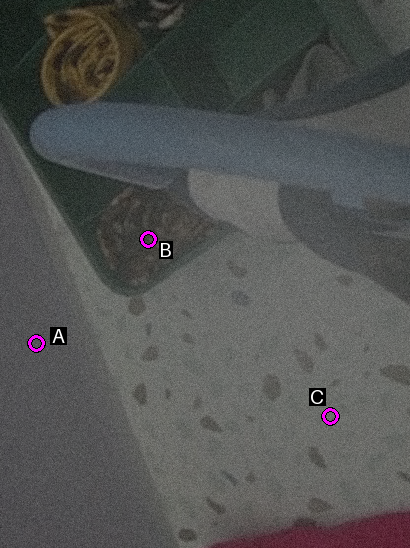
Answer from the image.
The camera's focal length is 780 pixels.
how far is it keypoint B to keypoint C about 18 centimeters
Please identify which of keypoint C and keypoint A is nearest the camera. keypoint C
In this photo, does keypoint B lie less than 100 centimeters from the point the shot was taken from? yep
